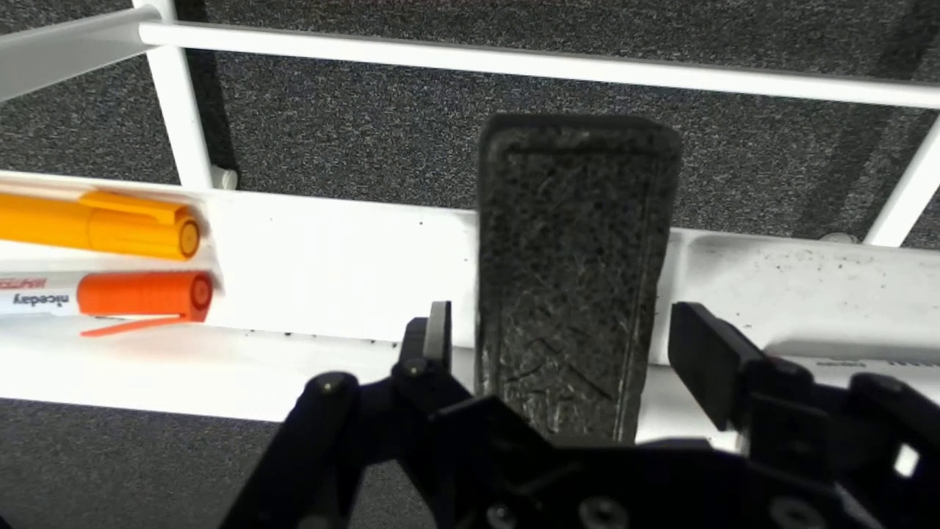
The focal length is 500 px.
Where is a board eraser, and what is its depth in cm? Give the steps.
Pixel: (573, 220)
Edge pixels: (477, 277), (657, 282)
Size in pixels = sqrt((657 - 477)**2 + (282 - 277)**2) = 180 px
True size ~ 5.1 cm
Depth = focal length * true size / size in pixels = 500 * 5.1 / 180 = 14.2 cm
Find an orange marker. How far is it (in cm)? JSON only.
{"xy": [95, 220], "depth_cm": 16.5}
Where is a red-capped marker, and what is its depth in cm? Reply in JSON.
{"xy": [144, 293], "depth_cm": 18.0}
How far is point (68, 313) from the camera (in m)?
0.184
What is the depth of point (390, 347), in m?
0.203
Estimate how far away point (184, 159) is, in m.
0.901
